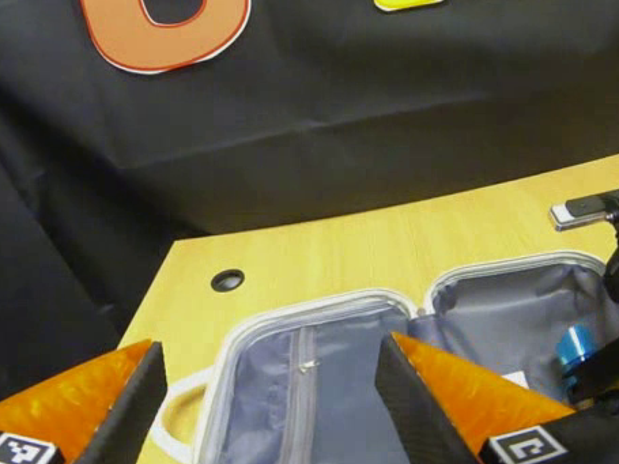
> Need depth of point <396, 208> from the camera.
69.7 cm.
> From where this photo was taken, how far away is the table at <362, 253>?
61.5 cm.
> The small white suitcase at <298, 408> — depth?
35.8 cm.
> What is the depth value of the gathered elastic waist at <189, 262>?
I can't find the gathered elastic waist in this picture.
